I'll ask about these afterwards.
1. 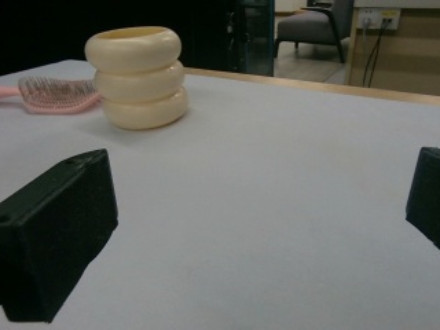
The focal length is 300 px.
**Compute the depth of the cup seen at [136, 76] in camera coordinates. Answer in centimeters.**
31.5 cm.

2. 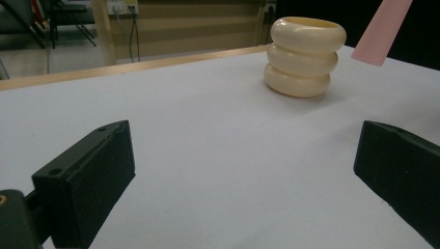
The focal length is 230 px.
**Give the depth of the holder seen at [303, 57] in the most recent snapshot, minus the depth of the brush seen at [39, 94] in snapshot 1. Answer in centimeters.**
-11.8 cm.

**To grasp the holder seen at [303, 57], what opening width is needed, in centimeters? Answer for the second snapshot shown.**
9.8 cm.

